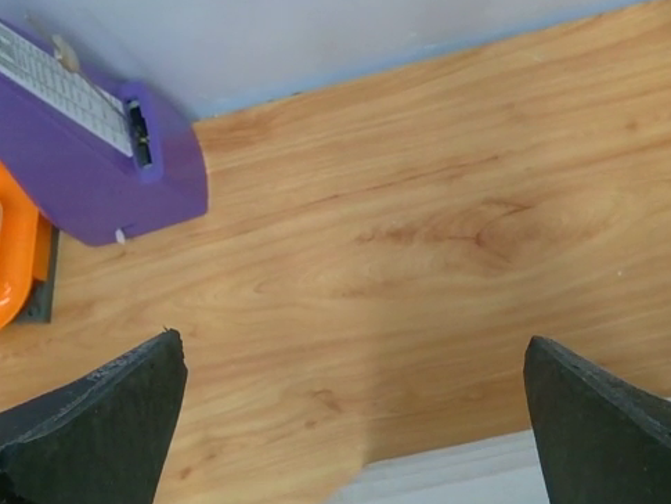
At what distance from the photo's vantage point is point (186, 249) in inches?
18.33

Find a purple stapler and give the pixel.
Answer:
[60, 129]

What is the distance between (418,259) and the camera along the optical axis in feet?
1.433

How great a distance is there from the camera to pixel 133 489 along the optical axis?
0.116m

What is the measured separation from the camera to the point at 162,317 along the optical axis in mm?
454

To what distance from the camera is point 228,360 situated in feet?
1.438

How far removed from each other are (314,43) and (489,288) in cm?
21.7

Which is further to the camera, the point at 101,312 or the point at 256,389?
the point at 101,312

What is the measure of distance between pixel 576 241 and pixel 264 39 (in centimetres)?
26.3

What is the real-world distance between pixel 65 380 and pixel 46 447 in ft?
1.342

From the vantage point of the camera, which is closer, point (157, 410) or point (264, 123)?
point (157, 410)

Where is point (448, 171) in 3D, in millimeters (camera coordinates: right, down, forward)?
(86, -61, 451)

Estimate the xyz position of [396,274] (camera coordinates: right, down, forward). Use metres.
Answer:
(0.045, 0.017, 0.436)

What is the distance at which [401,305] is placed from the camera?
430mm

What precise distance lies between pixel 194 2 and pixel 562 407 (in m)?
0.348

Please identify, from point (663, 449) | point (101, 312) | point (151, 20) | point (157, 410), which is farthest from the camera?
point (101, 312)

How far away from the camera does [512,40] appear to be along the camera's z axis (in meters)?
0.471

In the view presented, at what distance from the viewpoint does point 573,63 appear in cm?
45.8
